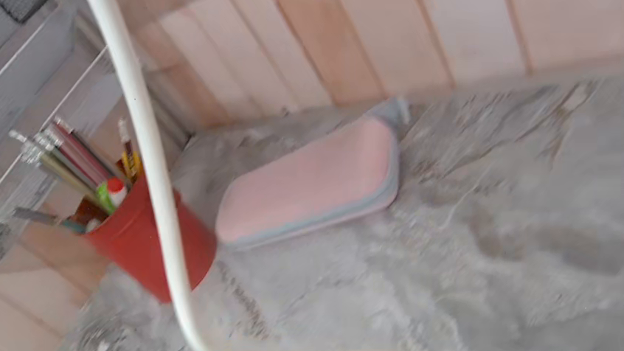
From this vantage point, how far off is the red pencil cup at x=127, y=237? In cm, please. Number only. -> 45.4
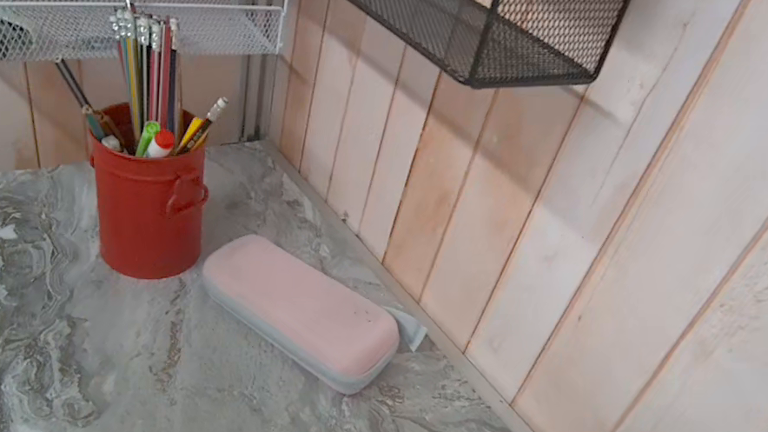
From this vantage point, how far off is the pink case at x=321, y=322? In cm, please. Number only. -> 46.7
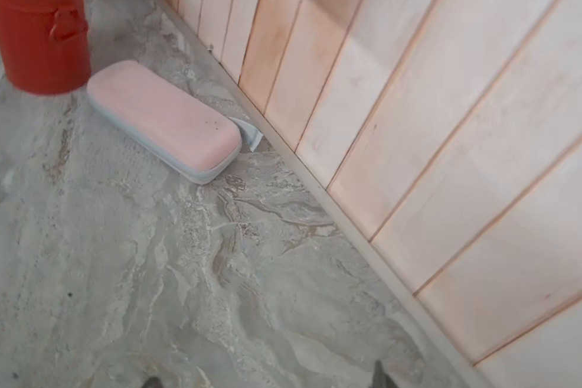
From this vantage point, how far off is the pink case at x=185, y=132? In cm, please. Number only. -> 40.5
